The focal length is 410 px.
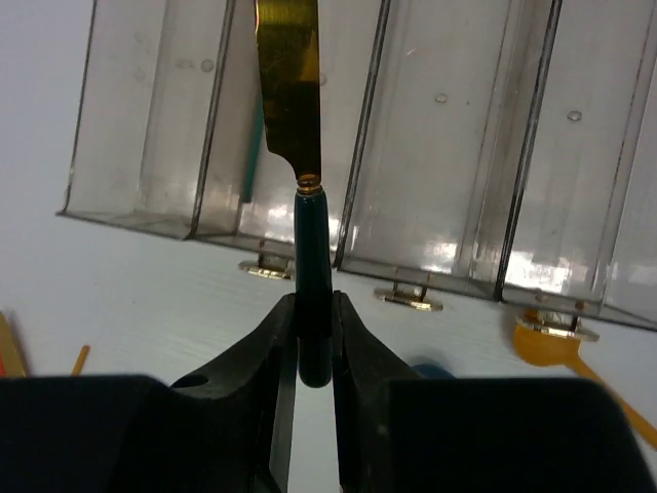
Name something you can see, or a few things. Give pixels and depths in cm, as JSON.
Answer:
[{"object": "knife", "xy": [311, 226], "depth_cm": 12.8}]

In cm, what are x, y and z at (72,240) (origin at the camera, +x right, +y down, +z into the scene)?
(-18.8, -0.6, 29.3)

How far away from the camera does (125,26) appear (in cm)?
28.3

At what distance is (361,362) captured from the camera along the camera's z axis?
8.4 cm

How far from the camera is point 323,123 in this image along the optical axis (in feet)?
0.869

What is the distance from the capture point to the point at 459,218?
0.832 ft

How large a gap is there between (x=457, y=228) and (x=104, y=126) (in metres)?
0.255

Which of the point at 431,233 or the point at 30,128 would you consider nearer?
the point at 431,233

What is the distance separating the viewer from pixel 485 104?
25.1 cm

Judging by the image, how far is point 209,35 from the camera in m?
0.275

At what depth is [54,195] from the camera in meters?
0.294

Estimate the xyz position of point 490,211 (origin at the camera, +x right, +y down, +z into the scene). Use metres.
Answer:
(0.099, -0.024, 0.251)

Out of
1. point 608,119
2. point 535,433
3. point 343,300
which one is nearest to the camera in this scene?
point 535,433

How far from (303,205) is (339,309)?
0.110ft

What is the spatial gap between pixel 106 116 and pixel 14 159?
80mm

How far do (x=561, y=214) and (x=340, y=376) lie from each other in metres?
0.221

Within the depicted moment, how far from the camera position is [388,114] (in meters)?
0.258
